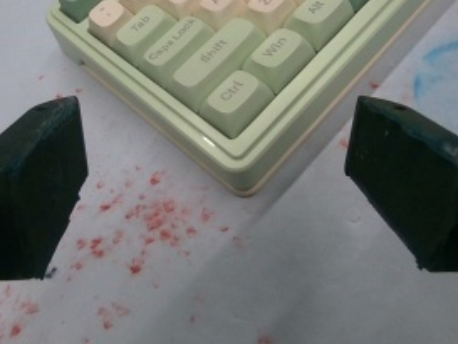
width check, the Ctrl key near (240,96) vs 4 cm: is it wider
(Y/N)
N
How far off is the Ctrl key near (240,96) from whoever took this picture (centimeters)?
12.6 cm
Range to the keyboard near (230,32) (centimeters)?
14.0 cm
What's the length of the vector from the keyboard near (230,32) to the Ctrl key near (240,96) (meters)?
0.031 m
